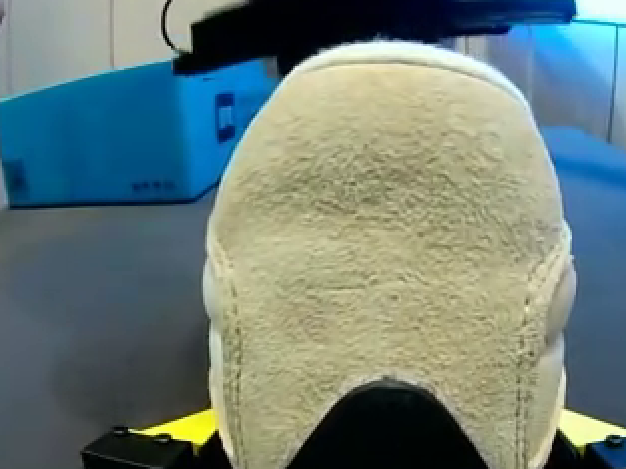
What's the depth of point (83, 253) in this frame? ~311 millimetres.
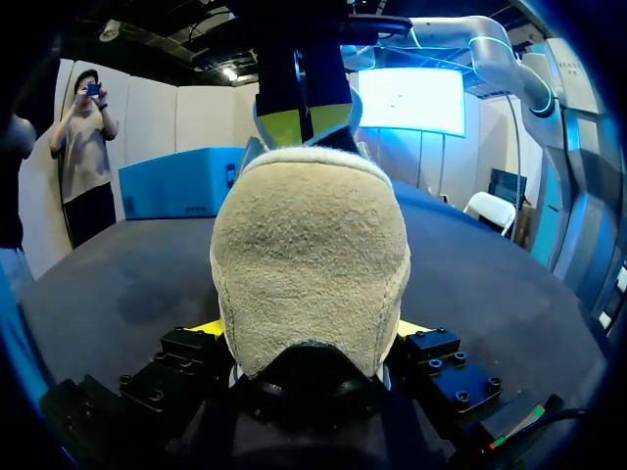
What's the depth of point (402, 128) in this frame? ~1606 millimetres.
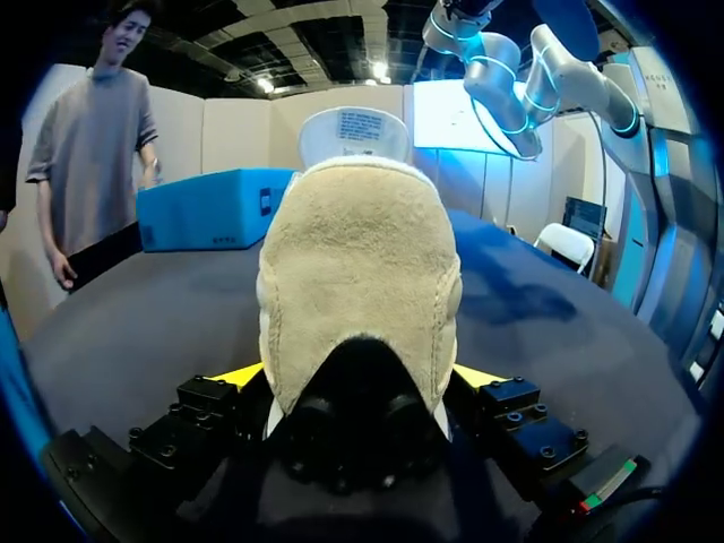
What's the depth of point (256, 91) in this frame? ~4205 millimetres.
